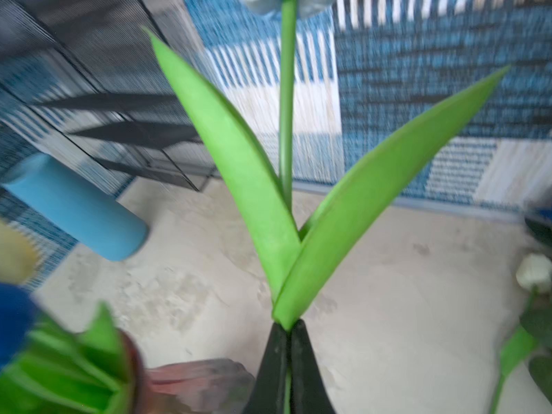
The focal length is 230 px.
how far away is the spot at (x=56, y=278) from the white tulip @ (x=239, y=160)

~69.4 centimeters

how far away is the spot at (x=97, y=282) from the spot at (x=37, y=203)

~19.1 centimeters

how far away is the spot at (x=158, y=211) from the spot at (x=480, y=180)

~64.4 centimeters

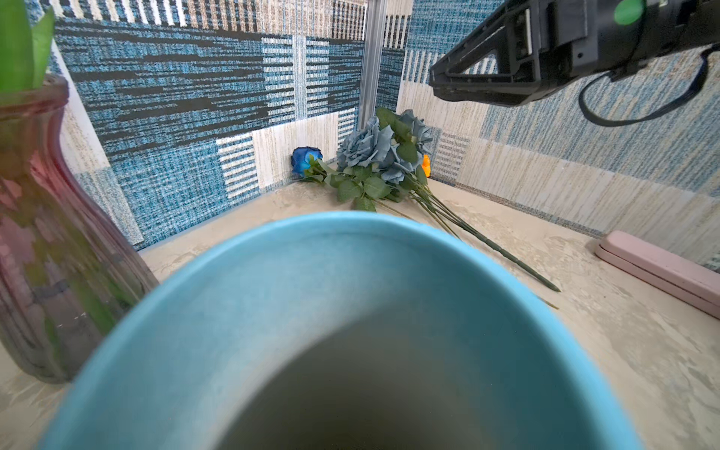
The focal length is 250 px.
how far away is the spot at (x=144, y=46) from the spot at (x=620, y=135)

~74.0 centimeters

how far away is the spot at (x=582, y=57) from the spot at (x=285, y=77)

~44.6 centimeters

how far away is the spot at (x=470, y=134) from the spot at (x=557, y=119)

~15.5 centimeters

